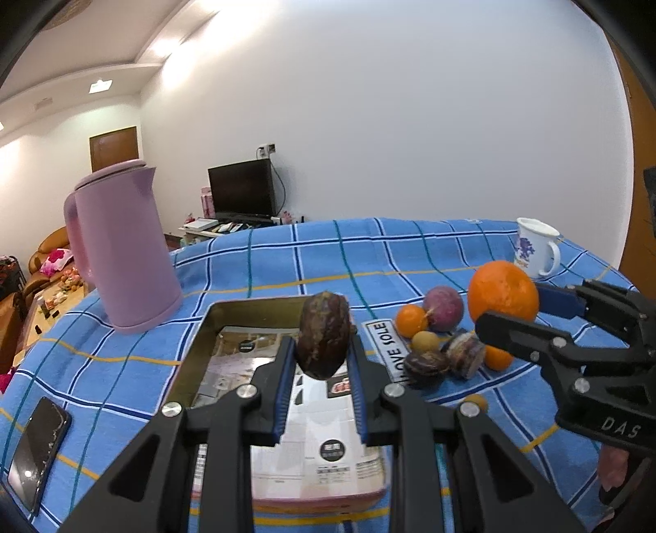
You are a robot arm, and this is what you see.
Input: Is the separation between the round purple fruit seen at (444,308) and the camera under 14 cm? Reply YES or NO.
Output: NO
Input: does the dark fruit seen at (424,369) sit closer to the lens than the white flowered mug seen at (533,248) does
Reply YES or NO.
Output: YES
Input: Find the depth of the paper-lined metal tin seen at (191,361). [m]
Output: 0.193 m
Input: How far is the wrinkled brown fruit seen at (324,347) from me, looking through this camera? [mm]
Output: 98 mm
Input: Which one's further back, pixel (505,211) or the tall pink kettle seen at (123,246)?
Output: pixel (505,211)
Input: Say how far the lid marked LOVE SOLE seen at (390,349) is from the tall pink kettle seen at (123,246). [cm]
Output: 34.4 cm
